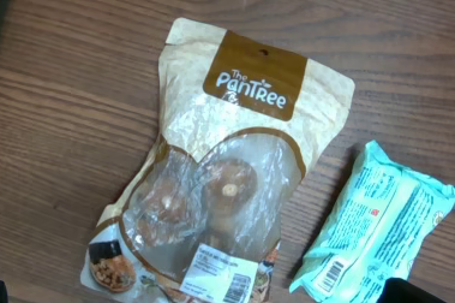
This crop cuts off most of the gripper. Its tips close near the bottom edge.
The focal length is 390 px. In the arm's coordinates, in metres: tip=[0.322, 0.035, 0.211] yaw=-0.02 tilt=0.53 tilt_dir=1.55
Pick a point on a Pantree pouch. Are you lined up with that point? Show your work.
Pantree pouch: at (216, 197)
Where the gripper would land: (187, 223)
Gap right in the picture ≈ 0.022 m
Gap up in the picture ≈ 0.019 m
Picture right, in the arm's axes = (cos(yaw), sin(yaw)) = (cos(-0.02), sin(-0.02)) = (1.000, -0.020)
Picture up, in the arm's axes = (-sin(yaw), cos(yaw)) = (0.020, 1.000)
Move = gap right × picture right + gap up × picture up = 0.022 × (1.000, -0.020) + 0.019 × (0.020, 1.000) = (0.022, 0.019) m
Goal = tip + move = (0.322, 0.035) + (0.022, 0.019) = (0.344, 0.054) m
Distance to move = √(0.022² + 0.019²) = 0.029 m
Lined up (within 0.02 m)? 0.029 ≥ 0.02, so no
